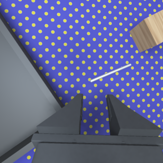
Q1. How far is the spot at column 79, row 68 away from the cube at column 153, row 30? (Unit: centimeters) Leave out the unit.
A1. 10.9

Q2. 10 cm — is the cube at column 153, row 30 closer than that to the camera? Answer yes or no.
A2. no

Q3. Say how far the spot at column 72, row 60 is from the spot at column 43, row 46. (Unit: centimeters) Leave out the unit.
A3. 4.5

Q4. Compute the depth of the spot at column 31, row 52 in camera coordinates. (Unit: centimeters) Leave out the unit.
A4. 17.1

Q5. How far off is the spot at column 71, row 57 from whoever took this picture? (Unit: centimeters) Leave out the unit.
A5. 17.7

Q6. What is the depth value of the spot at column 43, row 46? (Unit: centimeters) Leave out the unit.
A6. 17.3

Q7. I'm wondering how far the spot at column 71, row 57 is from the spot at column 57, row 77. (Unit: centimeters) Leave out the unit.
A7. 3.5

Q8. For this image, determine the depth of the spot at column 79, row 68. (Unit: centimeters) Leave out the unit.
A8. 17.9

